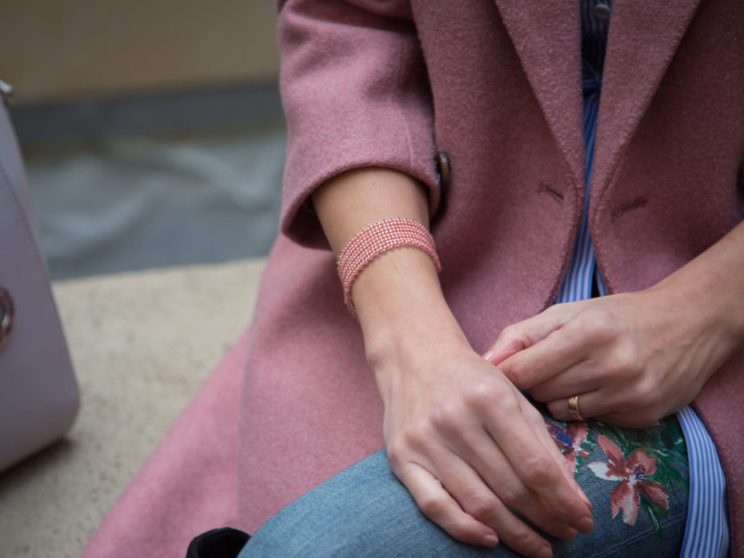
1. What's the camera's distance to the pink beaded bracelet?
1: 19.7 cm
2: 36.4 cm
3: 67.3 cm
3
